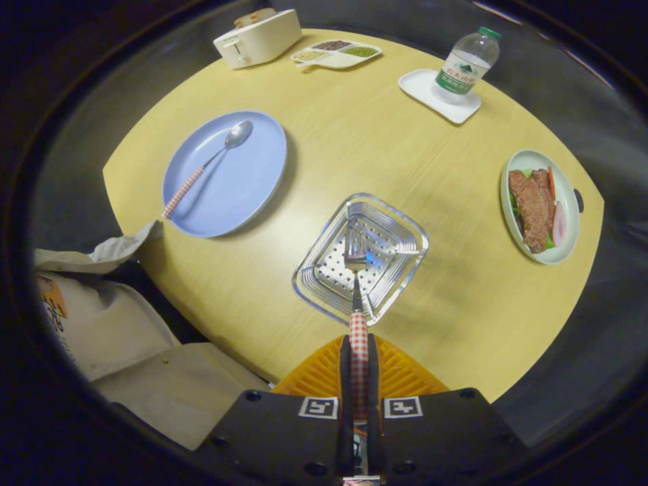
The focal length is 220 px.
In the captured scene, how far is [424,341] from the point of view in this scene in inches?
9.73

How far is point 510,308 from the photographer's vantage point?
229 mm

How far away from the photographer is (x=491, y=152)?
0.243 m

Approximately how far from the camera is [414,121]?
0.263 meters

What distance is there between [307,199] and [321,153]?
7.7cm

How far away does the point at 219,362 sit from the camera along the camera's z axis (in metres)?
0.246

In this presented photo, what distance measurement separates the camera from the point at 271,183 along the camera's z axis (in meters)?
0.267

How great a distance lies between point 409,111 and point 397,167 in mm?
124

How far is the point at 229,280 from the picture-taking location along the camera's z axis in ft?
0.947

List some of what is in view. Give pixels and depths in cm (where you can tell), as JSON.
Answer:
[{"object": "fork", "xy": [357, 290]}, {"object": "spoon", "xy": [239, 134], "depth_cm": 28.4}, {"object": "blue plate", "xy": [250, 175], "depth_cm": 28.4}, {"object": "water bottle", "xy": [468, 65]}, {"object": "wire cutlery holder", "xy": [398, 232]}, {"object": "toaster", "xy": [257, 39]}]

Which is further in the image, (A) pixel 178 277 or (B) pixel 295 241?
(A) pixel 178 277

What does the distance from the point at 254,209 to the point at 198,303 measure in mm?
193

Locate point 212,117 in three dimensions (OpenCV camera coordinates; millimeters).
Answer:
(-226, -268, 311)

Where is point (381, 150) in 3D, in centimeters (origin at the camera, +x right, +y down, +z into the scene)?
(7.2, -14.4, 26.8)

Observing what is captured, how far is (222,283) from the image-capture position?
0.953 feet

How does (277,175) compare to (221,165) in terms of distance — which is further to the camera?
(221,165)

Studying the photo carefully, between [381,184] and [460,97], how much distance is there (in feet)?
0.786
